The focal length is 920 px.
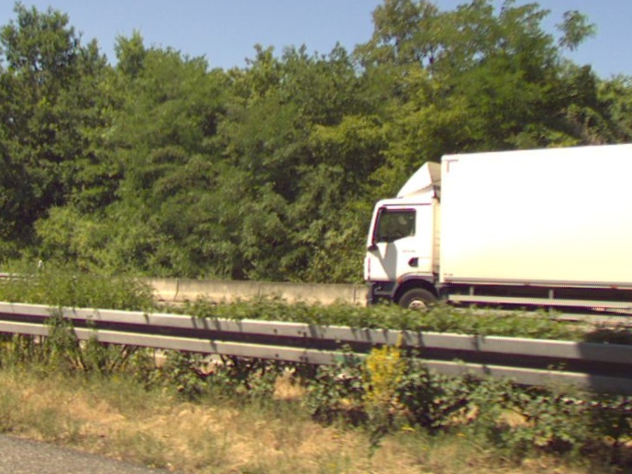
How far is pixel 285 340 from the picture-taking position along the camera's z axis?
24.1ft

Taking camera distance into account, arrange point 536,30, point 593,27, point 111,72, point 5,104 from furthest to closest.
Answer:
point 5,104, point 111,72, point 593,27, point 536,30

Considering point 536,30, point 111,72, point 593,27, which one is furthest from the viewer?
point 111,72

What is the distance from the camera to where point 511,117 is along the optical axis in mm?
33750

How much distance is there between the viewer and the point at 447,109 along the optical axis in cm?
3388

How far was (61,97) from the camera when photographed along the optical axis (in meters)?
43.2

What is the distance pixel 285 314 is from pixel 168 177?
30.1m

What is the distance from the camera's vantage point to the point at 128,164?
1500 inches

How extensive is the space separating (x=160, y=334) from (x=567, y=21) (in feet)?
96.7

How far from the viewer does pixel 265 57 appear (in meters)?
39.6

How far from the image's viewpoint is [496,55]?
3568cm

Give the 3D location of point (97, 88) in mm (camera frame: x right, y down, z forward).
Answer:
(-10273, -6857, 42321)

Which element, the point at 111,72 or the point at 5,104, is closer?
the point at 111,72

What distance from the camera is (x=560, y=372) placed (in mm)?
6230

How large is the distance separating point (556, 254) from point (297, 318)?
11.8m

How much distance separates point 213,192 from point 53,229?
9.57 m

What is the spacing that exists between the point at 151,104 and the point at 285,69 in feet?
18.9

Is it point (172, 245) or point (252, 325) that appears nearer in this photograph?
point (252, 325)

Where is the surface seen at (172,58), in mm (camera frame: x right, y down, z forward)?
(-6223, -7642, 39651)

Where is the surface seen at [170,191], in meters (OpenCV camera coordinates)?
(-5.70, -1.77, 35.57)

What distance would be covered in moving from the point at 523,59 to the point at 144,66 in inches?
670

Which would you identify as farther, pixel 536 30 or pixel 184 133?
pixel 184 133

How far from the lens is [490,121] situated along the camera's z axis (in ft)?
108
